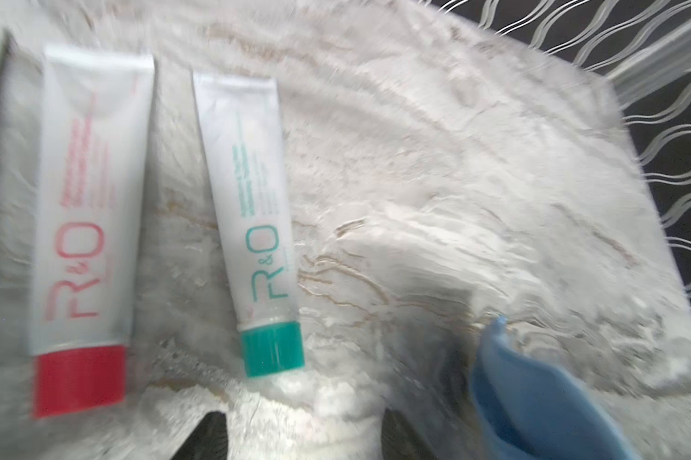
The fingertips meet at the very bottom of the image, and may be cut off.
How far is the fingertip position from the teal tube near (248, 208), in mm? Approximately 98 mm
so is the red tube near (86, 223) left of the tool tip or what Yes
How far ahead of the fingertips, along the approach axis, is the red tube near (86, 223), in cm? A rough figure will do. Approximately 5 cm
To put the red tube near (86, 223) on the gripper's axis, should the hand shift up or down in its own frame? Up
